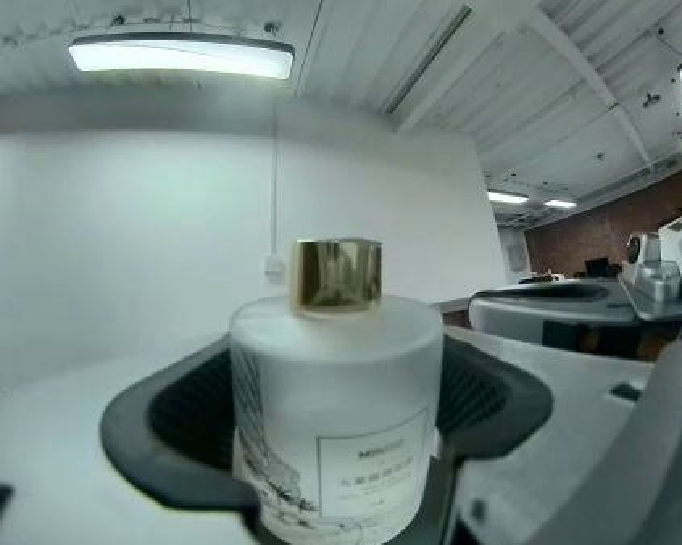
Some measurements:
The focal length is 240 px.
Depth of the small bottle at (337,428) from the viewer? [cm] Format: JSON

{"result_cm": 8.0}

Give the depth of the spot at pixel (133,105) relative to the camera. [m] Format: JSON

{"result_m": 1.038}

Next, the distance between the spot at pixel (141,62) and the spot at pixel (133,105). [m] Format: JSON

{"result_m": 0.614}

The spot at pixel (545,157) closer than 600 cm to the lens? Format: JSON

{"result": true}

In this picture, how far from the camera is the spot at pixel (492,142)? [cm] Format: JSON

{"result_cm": 212.4}

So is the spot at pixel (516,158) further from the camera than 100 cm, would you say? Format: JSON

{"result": true}

